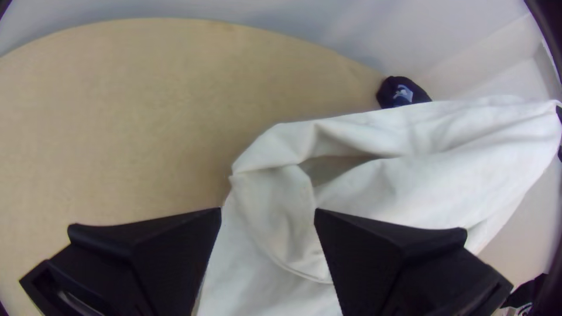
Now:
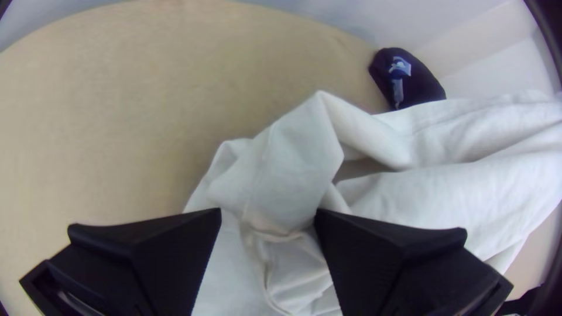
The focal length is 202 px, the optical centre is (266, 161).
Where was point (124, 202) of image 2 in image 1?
[189, 183]
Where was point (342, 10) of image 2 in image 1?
[356, 42]
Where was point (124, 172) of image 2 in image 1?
[191, 160]
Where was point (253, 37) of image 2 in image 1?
[287, 65]
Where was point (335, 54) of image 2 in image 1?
[348, 82]
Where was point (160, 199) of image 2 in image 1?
[219, 183]
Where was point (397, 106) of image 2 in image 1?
hidden
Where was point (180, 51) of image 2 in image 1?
[233, 70]
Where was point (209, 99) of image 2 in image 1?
[257, 112]
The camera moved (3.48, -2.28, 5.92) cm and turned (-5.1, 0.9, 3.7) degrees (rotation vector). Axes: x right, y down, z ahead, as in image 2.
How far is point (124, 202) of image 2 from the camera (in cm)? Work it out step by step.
Same point in image 1: (189, 183)
Lens distortion: too large to triangulate
Estimated depth: about 12.9 cm
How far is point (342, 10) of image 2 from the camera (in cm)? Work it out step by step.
Same point in image 1: (356, 42)
Lens distortion: too large to triangulate
Estimated depth: about 34.2 cm
